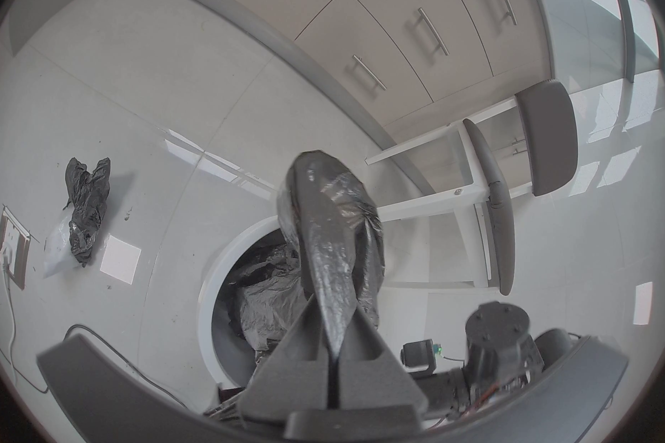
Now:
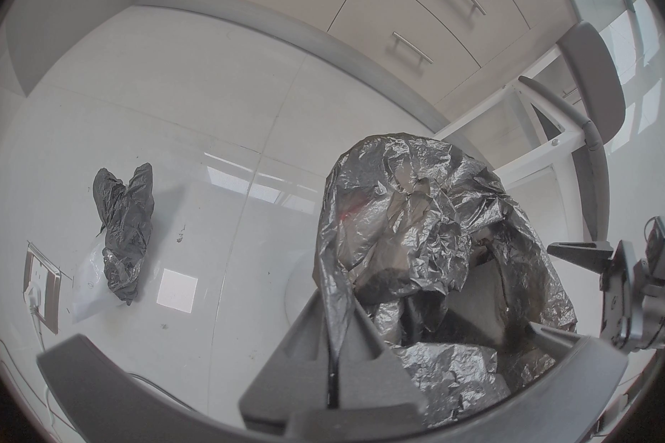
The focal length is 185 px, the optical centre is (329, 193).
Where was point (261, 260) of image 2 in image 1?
[189, 243]
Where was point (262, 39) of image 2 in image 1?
[235, 34]
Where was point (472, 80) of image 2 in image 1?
[422, 111]
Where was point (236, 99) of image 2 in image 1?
[192, 96]
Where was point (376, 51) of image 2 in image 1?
[336, 68]
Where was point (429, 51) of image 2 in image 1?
[385, 78]
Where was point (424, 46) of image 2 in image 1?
[381, 72]
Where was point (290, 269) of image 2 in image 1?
[211, 254]
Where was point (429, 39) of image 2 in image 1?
[388, 68]
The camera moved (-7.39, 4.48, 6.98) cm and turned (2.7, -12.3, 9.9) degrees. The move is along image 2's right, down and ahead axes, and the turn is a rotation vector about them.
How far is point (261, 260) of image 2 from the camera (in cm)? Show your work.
Match in image 1: (189, 243)
Lens distortion: too large to triangulate
Depth ≈ 27.0 cm
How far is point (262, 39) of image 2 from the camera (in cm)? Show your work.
Match in image 1: (235, 34)
Lens distortion: too large to triangulate
Depth ≈ 46.3 cm
